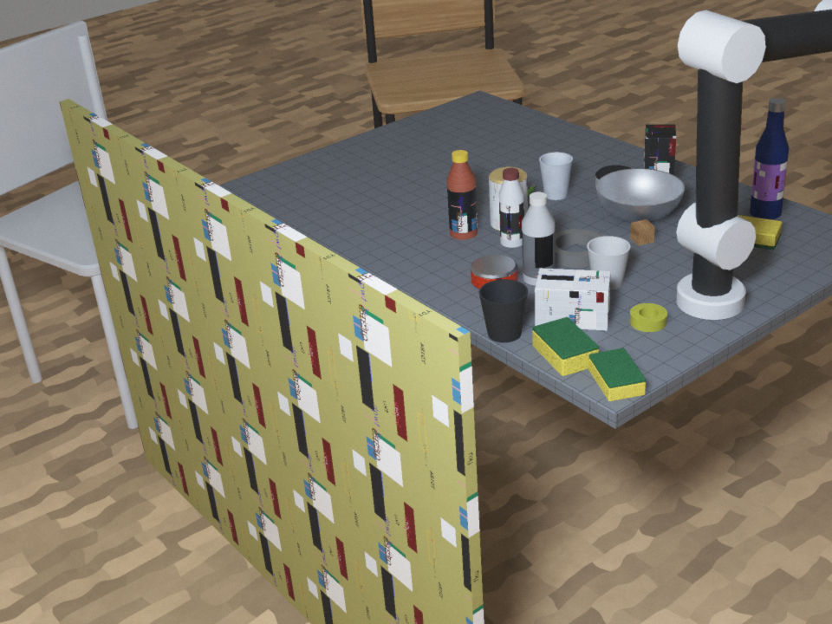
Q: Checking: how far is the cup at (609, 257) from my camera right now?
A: That's 6.4 feet.
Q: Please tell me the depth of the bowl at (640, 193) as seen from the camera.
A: Approximately 7.4 feet.
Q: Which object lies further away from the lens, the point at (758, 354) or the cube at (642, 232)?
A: I'd go with the point at (758, 354).
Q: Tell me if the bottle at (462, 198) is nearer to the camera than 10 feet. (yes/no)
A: yes
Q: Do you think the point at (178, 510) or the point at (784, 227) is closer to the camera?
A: The point at (784, 227) sits closer.
